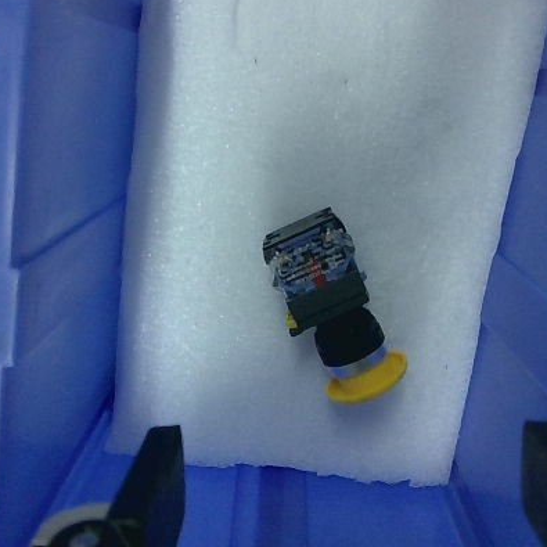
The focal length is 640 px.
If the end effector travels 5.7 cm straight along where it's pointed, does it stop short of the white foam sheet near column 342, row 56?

Yep.

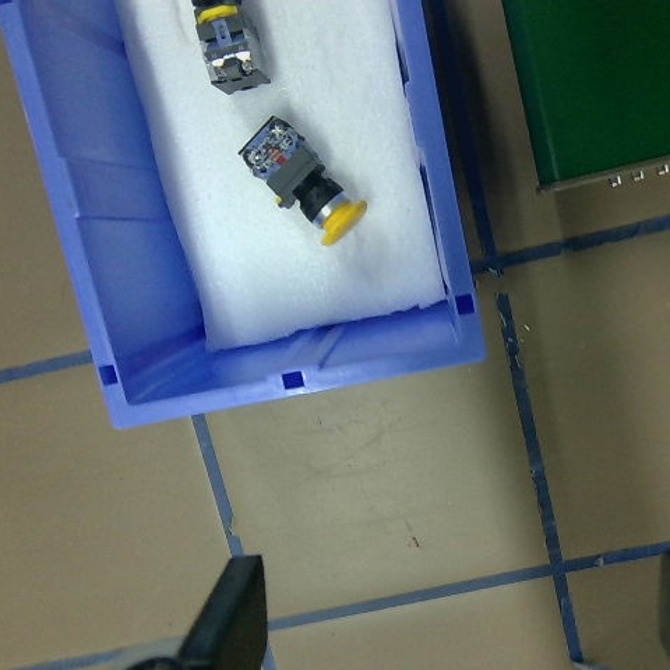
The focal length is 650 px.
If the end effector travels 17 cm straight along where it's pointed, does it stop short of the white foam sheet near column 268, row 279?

Yep.

